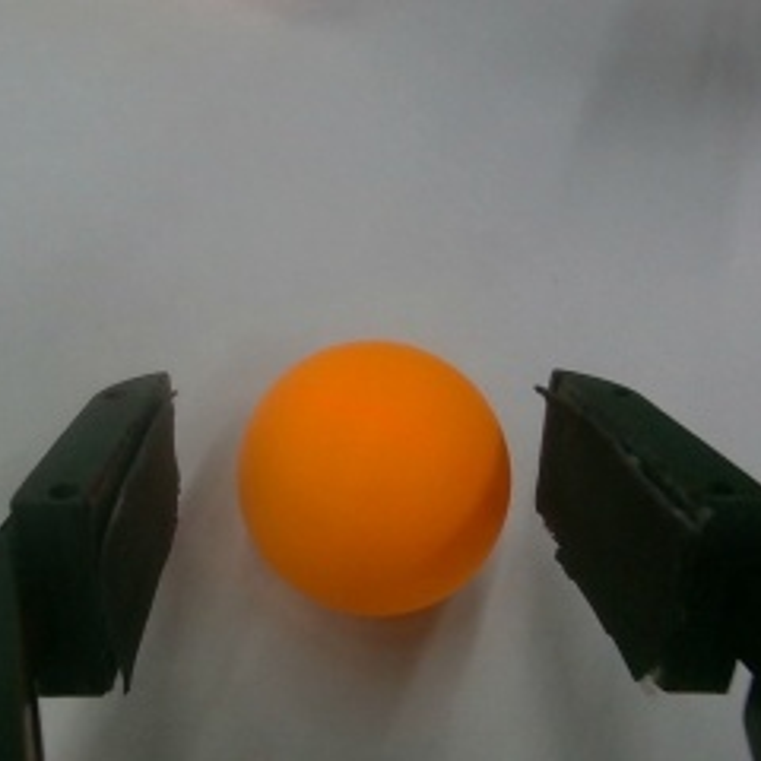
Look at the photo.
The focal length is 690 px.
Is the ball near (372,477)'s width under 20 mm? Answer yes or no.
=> no
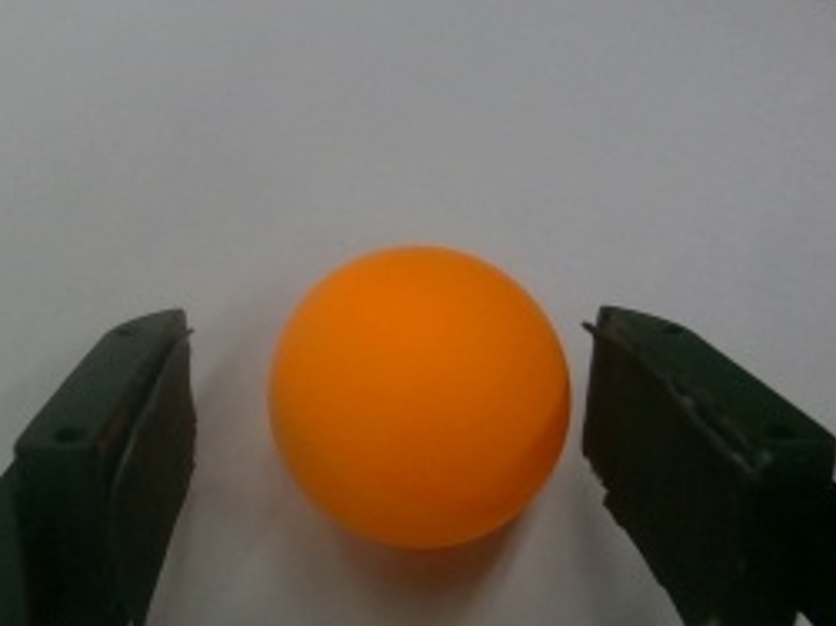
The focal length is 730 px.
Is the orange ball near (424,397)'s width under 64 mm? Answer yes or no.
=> yes
